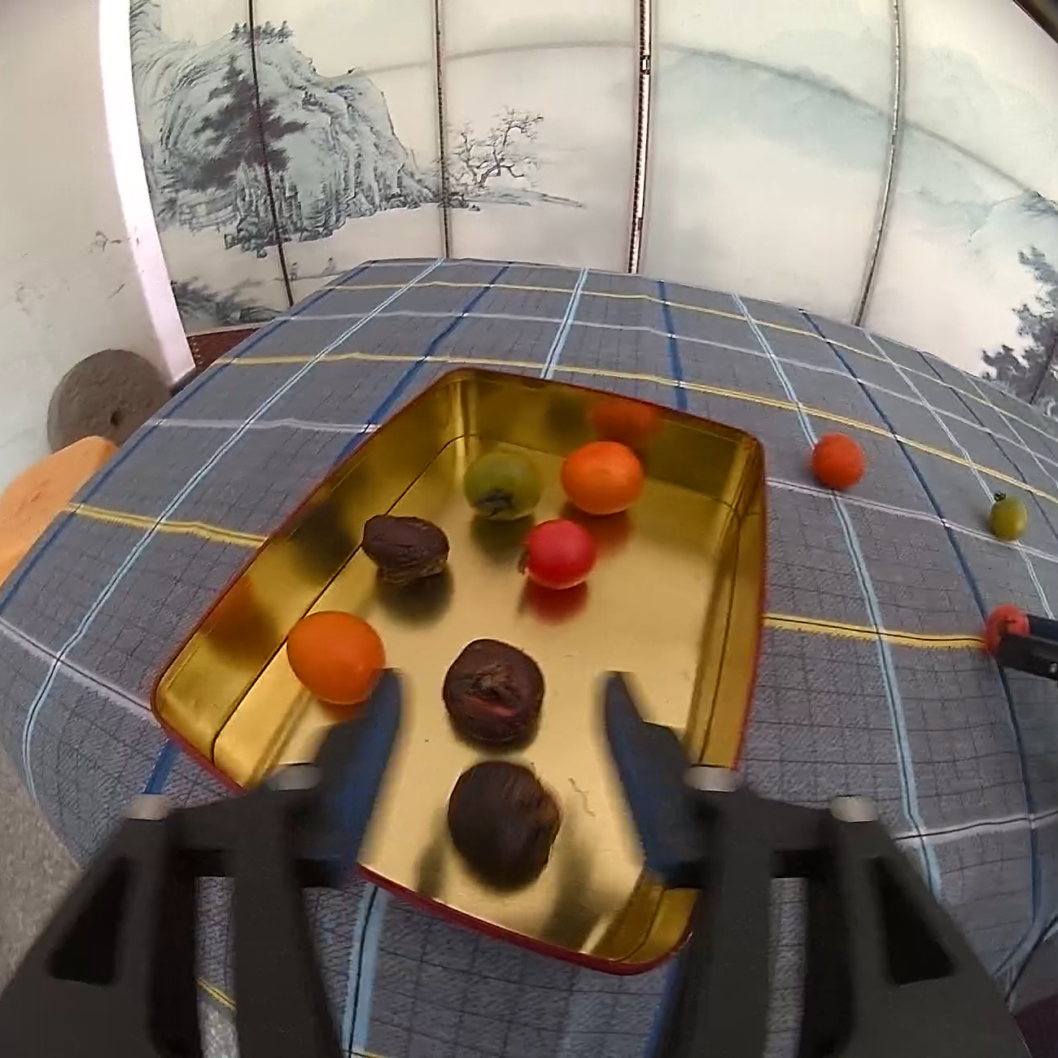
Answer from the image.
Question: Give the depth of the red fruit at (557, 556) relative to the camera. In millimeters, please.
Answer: 203 mm.

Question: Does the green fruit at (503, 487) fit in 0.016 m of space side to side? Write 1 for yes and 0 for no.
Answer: 0

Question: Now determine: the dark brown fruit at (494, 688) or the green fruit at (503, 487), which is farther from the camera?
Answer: Looks like the green fruit.

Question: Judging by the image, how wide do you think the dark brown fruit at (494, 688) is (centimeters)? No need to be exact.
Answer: I'd put it at 3 cm.

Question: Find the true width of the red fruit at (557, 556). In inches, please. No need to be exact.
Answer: 1 in, roughly.

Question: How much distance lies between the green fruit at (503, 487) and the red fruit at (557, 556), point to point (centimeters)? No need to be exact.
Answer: About 5 cm.

